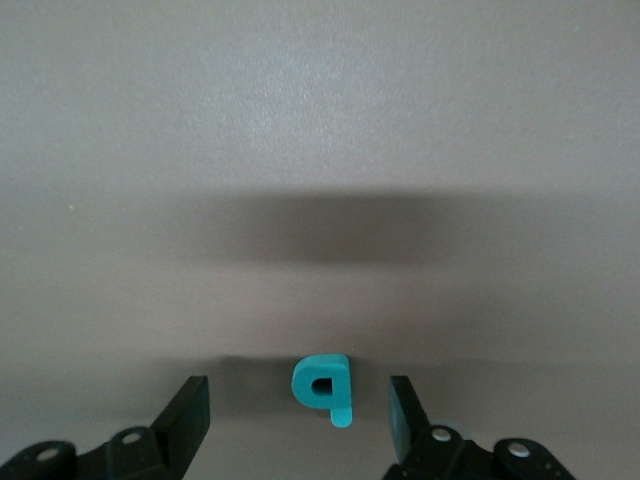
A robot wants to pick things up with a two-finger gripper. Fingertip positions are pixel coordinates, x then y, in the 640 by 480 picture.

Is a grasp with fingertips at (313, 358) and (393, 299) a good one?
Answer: No

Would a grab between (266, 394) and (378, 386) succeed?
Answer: Yes

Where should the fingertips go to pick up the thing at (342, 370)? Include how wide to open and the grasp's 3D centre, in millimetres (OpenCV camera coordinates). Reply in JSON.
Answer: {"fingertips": [[270, 394], [375, 387]], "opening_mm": 48, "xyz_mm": [0, 67, 176]}

